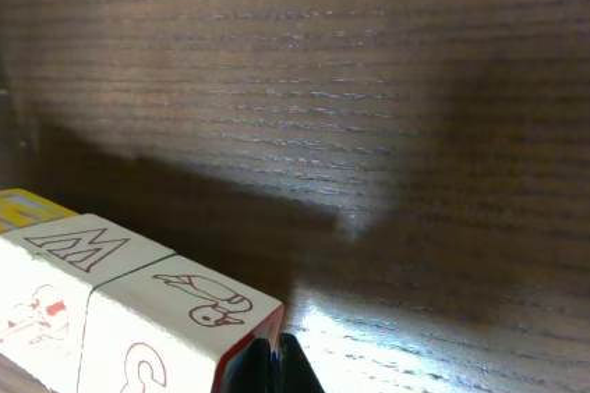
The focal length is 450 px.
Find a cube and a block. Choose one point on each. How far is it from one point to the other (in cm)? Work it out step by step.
Cube: pixel (59, 257), depth ≈ 9.8 cm
Block: pixel (176, 315), depth ≈ 8.7 cm
Difference across the image ≈ 2.9 cm
Depth difference = 9.8 - 8.7 = 1.1 cm
Straight-line distance = √(difference across the image² + depth difference²) = √(2.9² + 1.1²) = 3.1 cm
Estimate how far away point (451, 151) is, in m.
0.098
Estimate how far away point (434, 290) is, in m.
0.103
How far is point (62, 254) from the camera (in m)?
0.099
